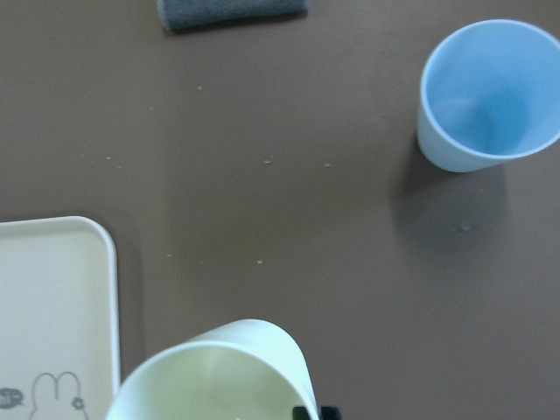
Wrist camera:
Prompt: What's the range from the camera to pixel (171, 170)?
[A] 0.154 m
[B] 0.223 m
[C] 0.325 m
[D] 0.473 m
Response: C

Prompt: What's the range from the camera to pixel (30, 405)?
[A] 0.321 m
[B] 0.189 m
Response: A

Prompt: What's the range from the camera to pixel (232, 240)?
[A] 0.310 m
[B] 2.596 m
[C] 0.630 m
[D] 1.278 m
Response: A

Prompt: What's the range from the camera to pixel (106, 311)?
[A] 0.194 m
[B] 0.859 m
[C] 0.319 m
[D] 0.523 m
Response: C

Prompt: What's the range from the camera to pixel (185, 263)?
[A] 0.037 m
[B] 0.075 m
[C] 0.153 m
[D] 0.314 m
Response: D

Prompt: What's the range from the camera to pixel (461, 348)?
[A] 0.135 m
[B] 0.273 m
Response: B

